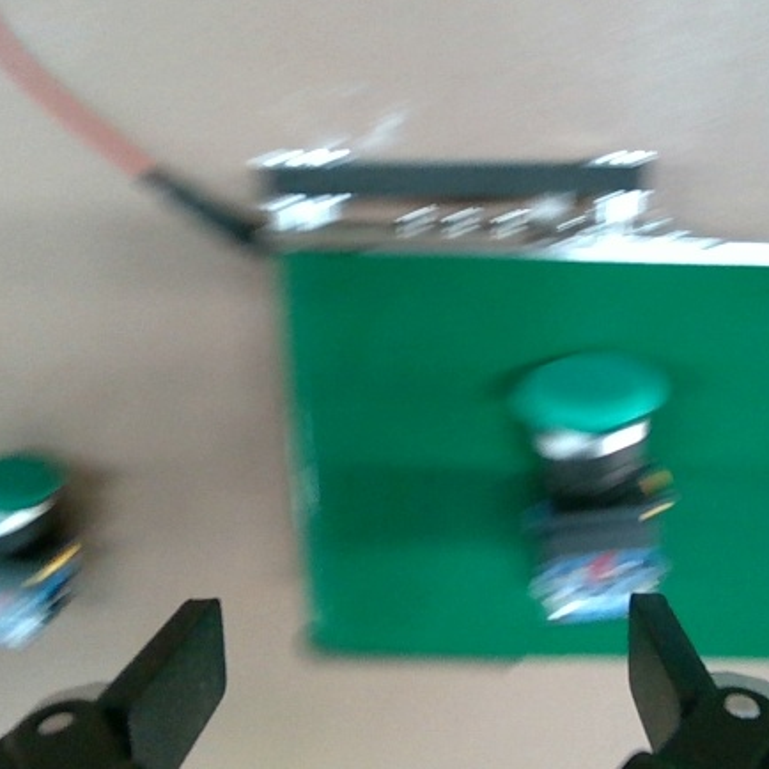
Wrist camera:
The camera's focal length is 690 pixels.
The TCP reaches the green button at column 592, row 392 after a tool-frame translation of 1.9 in to the right, 1.8 in up and 2.1 in forward.
